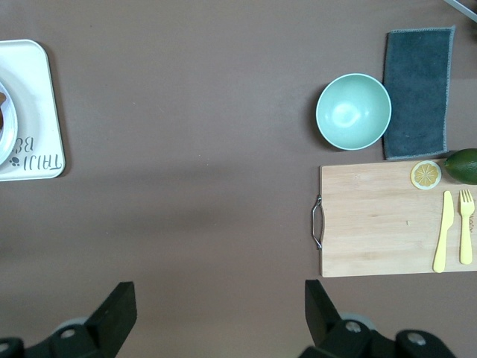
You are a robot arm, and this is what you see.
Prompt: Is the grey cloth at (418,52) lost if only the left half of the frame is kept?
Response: yes

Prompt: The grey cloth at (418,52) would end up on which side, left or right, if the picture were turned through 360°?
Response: right

